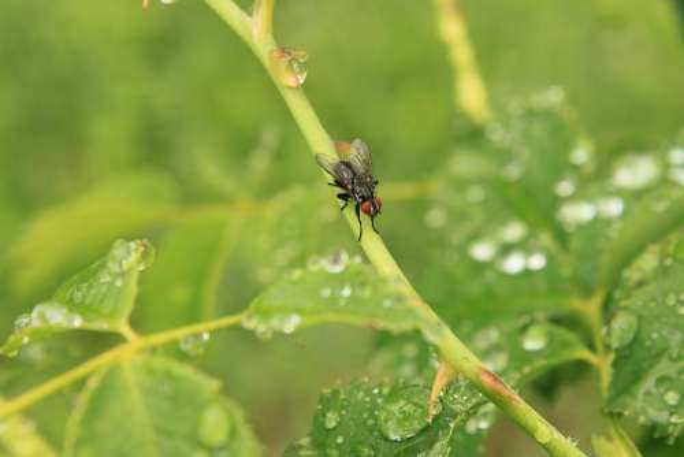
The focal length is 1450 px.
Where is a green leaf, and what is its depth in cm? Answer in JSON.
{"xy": [333, 298], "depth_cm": 10.4}
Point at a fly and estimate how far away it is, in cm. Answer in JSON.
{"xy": [353, 179], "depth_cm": 13.6}
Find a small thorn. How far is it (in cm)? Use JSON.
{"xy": [439, 386], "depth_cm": 10.8}
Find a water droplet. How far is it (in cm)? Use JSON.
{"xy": [404, 412], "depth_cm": 11.3}
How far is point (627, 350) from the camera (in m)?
0.126
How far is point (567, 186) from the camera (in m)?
0.159
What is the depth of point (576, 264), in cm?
14.8
